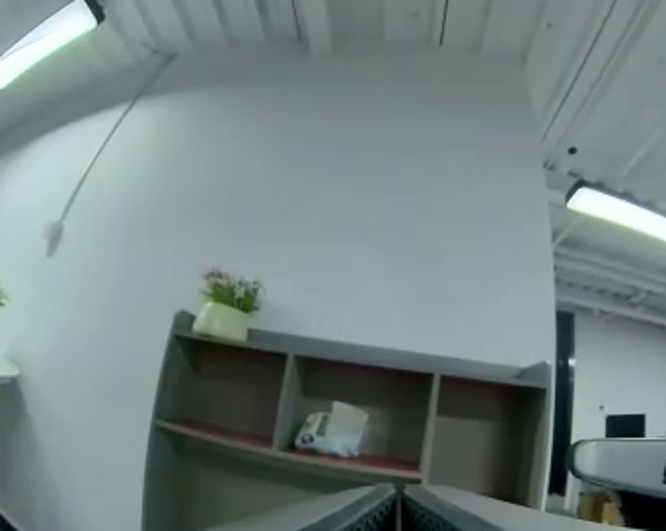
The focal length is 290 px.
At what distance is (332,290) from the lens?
790mm

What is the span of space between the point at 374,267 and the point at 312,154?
0.49 m

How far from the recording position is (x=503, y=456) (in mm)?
518

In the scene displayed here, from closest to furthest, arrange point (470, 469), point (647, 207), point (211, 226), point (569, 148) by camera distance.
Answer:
point (470, 469) < point (211, 226) < point (647, 207) < point (569, 148)

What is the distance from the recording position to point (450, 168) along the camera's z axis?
3.069 ft

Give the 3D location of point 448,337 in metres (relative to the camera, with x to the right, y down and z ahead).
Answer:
(0.290, 0.175, 0.684)

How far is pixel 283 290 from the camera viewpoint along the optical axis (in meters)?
0.81

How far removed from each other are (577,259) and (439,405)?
107.28 inches

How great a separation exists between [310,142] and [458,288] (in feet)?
2.36

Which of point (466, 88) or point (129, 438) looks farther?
point (466, 88)

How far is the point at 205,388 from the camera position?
718mm

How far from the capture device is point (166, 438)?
1.960 ft

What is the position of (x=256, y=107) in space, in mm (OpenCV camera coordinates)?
(-326, -658, 1223)

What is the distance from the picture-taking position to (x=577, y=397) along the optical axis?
2.42 metres

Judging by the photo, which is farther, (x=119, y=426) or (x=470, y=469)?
(x=119, y=426)

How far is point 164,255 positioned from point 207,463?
0.65 meters

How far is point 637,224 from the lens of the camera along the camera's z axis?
4.255 feet

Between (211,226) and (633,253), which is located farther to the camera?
(633,253)

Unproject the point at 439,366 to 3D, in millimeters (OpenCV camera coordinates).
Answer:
(255, 241, 648)

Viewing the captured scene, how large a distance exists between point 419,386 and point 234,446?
0.44 m

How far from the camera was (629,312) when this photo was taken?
2.54 meters

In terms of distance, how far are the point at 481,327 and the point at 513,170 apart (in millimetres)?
598

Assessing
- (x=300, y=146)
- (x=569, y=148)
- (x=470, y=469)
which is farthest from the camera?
(x=569, y=148)
